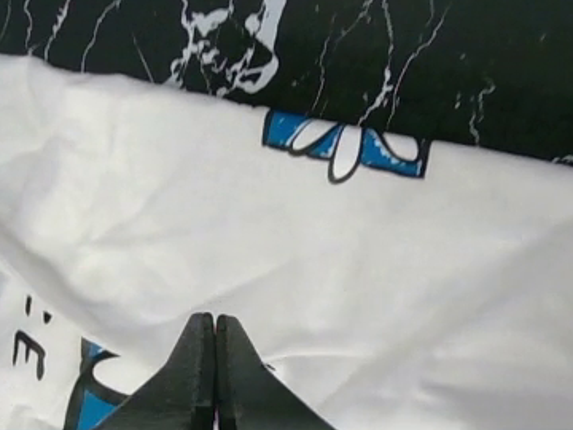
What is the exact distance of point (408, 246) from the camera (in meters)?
0.260

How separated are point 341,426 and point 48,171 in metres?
0.198

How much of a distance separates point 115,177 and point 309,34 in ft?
0.384

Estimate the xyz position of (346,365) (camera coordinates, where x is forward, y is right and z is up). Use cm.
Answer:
(26.6, 2.5, -6.4)

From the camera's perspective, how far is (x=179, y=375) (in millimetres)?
101

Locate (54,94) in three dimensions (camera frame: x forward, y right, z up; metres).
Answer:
(0.321, -0.122, 0.063)

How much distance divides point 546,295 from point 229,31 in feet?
0.582

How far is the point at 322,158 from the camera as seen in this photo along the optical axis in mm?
266

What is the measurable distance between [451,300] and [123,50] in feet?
0.654

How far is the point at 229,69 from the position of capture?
0.293 m

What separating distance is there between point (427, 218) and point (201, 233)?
103 millimetres

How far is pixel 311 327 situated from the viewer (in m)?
0.272

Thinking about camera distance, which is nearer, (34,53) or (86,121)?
(86,121)

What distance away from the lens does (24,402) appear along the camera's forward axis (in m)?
0.328

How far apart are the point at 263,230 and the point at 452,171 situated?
8.4 centimetres

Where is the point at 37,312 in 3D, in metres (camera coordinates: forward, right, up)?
(0.329, -0.137, -0.054)

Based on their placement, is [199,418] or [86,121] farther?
[86,121]

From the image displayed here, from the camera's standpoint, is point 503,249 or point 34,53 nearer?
point 503,249

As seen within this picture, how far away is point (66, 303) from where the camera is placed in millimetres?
318

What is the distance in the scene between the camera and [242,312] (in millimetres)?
284

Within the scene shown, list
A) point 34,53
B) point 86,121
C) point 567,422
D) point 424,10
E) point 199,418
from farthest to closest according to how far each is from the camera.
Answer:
point 34,53 → point 86,121 → point 424,10 → point 567,422 → point 199,418

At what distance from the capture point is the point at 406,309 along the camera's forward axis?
0.259 metres

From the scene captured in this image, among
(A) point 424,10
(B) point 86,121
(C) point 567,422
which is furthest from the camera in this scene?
(B) point 86,121
